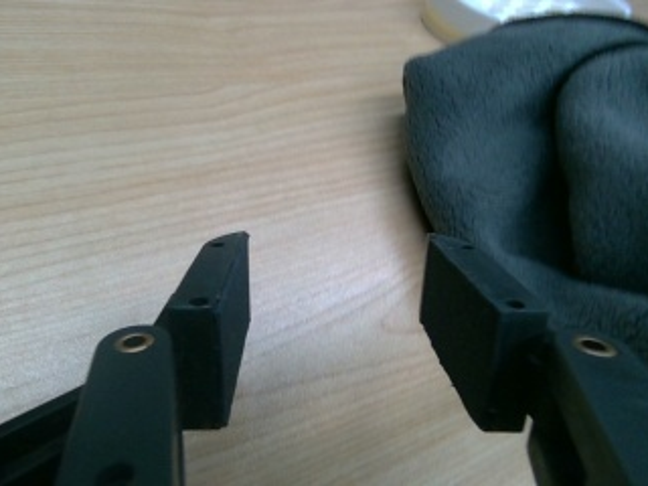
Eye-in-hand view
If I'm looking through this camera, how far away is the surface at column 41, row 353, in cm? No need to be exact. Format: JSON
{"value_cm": 11}
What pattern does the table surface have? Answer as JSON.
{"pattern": "wood grain"}
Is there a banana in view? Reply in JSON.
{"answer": "no"}
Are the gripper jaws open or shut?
The gripper jaws are open.
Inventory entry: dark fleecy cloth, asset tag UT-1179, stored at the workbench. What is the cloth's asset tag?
The cloth's asset tag is UT-1179.
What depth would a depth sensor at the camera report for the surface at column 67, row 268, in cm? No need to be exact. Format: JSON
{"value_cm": 13}
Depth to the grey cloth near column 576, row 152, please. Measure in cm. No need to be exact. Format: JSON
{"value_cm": 15}
